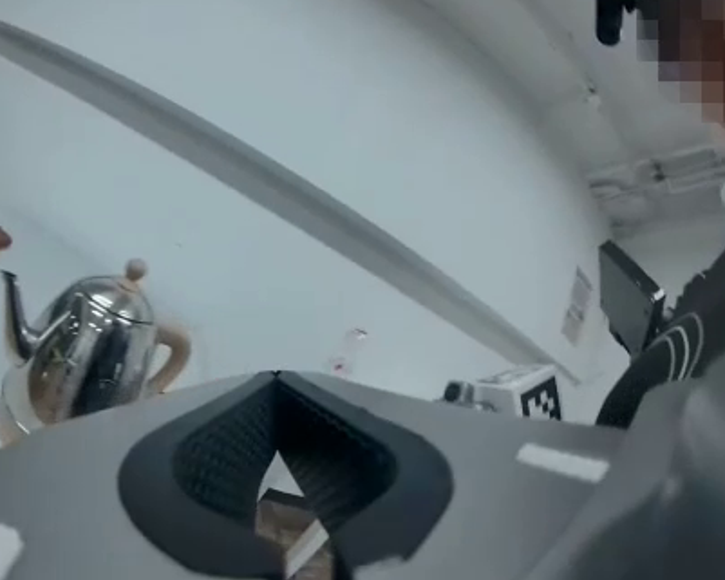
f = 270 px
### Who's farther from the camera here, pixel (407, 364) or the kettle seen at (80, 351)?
pixel (407, 364)

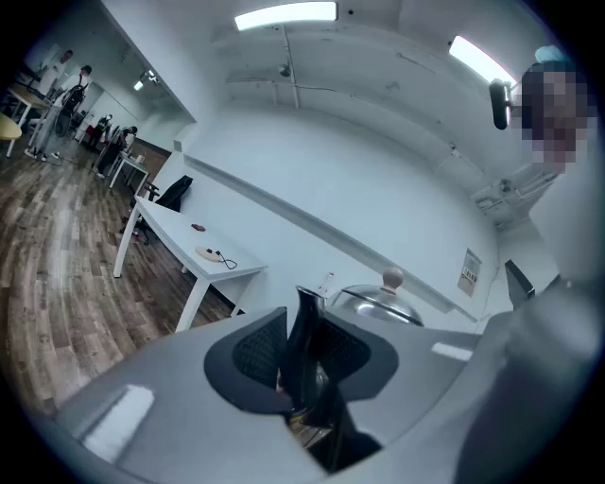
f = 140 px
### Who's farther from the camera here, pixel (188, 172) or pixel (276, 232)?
pixel (188, 172)

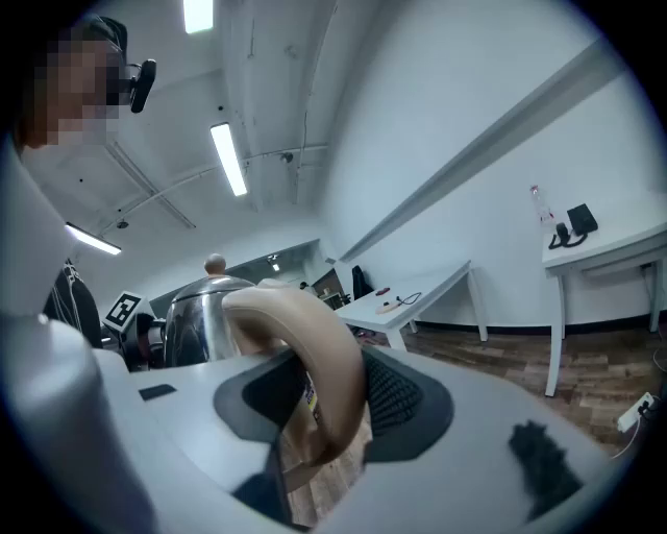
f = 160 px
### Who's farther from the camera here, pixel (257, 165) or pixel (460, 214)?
pixel (257, 165)

